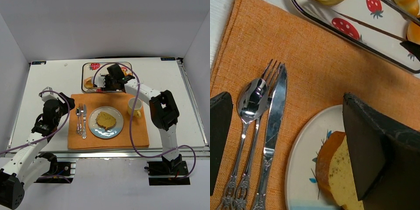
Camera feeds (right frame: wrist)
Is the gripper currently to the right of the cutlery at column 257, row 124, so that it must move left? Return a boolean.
true
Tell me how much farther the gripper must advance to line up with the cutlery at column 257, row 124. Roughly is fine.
0.05 metres
